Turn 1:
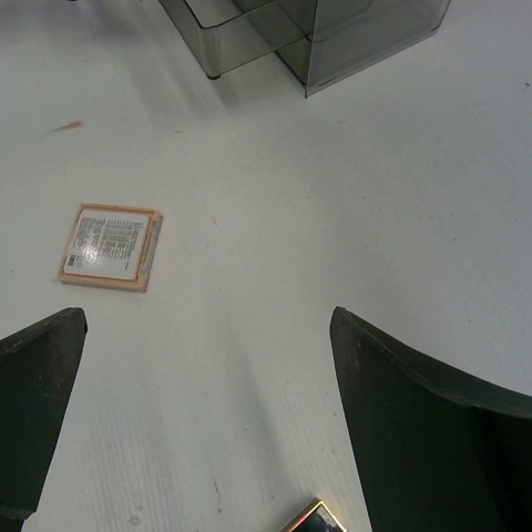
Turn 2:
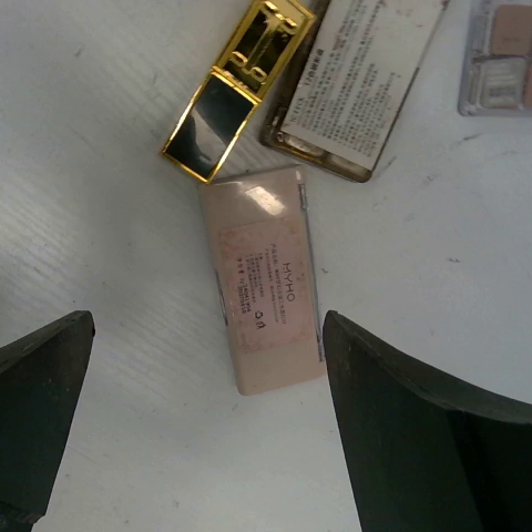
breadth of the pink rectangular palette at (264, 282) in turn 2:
4 centimeters
